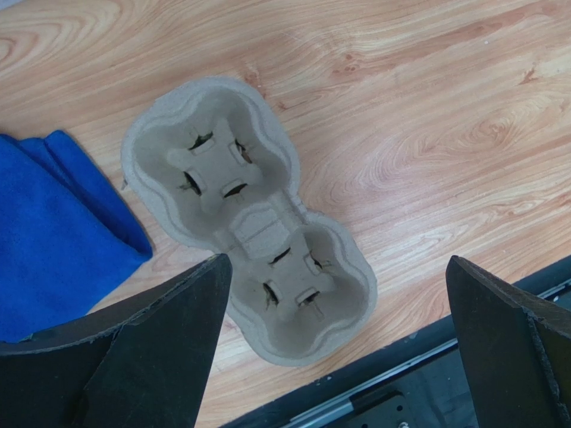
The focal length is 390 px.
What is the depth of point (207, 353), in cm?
12.5
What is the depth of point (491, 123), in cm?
39.9
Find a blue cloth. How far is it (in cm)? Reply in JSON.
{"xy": [25, 232], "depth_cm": 28.7}
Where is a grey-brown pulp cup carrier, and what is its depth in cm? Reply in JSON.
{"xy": [250, 223], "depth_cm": 27.1}
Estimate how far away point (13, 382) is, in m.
0.051
